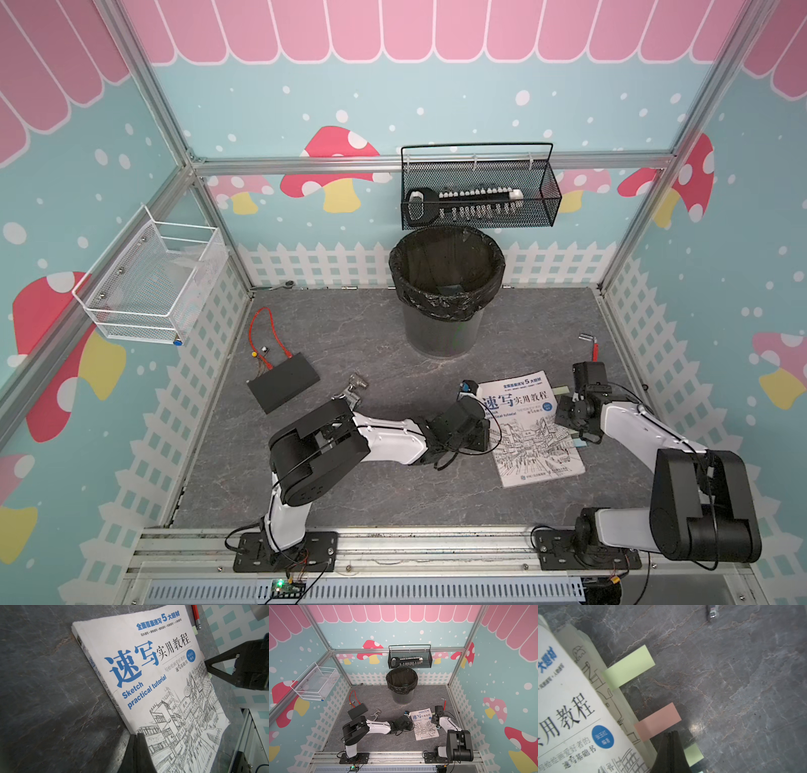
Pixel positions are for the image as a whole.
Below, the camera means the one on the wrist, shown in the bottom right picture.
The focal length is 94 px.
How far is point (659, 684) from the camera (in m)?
0.110
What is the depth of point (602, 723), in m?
0.085
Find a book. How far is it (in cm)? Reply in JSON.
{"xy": [567, 699], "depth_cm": 8.3}
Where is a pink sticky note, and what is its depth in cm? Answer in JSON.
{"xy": [657, 721], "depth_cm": 9.7}
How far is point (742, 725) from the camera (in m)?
0.114
